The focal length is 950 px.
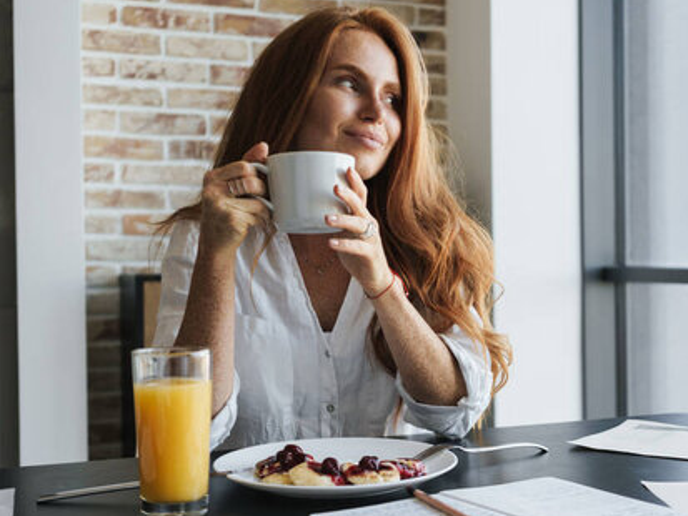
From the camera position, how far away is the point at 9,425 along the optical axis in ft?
8.47

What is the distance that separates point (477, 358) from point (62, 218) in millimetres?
1439

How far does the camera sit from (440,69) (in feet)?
10.3

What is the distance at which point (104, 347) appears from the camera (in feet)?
8.96

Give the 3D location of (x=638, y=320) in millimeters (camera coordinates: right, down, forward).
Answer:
(896, 190, 2839)

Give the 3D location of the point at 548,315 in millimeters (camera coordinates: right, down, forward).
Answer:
(635, 178, 2910)

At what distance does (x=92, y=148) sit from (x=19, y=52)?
347mm

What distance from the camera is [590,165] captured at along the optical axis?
115 inches

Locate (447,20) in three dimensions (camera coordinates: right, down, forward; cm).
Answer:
(34, -79, 314)

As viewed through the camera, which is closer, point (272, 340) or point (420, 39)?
point (272, 340)

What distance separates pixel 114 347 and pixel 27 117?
675mm

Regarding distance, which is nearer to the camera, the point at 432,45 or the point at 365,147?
the point at 365,147

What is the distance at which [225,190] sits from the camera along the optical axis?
1.29 meters

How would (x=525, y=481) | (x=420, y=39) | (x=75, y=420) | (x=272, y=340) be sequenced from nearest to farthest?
(x=525, y=481)
(x=272, y=340)
(x=75, y=420)
(x=420, y=39)

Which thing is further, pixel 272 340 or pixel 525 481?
pixel 272 340

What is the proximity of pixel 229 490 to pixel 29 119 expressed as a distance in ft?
5.81

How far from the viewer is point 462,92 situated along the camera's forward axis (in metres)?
3.03

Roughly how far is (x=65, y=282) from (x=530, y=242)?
4.41 ft

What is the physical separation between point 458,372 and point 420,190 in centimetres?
41

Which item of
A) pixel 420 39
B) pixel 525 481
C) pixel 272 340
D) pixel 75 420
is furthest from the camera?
pixel 420 39

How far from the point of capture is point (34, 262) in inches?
100

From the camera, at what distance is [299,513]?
910 millimetres

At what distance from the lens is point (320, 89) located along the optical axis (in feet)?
5.44
